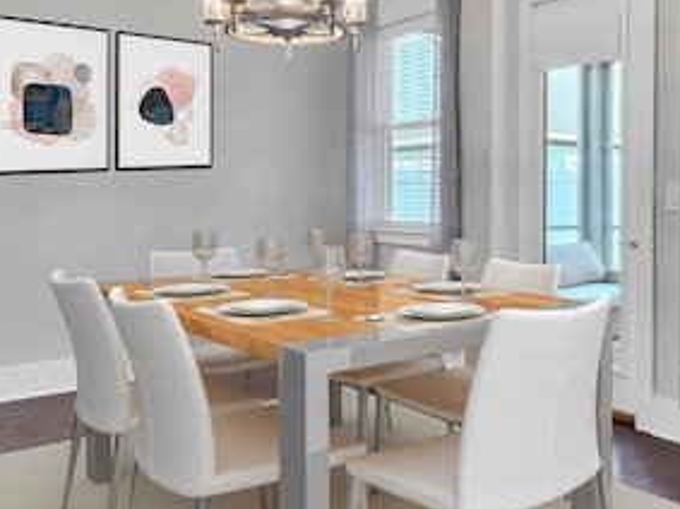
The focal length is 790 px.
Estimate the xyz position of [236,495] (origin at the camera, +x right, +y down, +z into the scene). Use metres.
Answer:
(-0.36, 0.87, 2.99)

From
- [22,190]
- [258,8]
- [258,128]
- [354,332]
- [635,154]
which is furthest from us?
[258,128]

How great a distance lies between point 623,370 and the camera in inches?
146

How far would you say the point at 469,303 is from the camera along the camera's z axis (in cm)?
241

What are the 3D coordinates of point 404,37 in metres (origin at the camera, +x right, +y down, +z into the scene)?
(0.44, -1.43, 5.08)

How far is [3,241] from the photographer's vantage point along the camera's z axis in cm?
438

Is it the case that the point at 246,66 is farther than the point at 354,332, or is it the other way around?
the point at 246,66

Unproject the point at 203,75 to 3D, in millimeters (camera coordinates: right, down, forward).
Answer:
(-824, -1109, 4905)

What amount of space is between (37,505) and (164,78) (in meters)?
2.64

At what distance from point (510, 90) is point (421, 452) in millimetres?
2766

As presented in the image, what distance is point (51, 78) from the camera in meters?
4.42

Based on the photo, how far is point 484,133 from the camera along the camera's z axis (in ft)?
14.5

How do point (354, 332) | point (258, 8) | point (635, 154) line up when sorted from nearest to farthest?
point (354, 332) → point (258, 8) → point (635, 154)

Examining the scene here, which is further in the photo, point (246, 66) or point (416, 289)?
point (246, 66)

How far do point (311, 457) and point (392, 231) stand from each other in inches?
139

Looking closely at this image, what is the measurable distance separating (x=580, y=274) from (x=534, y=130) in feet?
2.77

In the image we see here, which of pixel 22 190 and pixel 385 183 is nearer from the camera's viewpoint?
pixel 22 190

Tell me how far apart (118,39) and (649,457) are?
3.56 m

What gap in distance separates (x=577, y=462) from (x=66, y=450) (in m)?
2.39

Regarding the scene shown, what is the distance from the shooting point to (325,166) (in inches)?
217

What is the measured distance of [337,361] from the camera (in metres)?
1.84

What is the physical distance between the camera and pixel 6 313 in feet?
14.5

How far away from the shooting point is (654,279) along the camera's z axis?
138 inches
